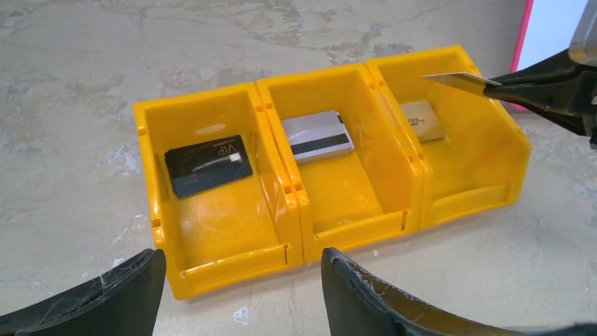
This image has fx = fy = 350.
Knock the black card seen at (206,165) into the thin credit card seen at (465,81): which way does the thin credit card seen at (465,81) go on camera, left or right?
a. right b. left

a

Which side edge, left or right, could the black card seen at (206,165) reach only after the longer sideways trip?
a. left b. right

b

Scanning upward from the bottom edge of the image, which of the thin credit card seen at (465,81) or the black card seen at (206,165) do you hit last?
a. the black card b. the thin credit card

b

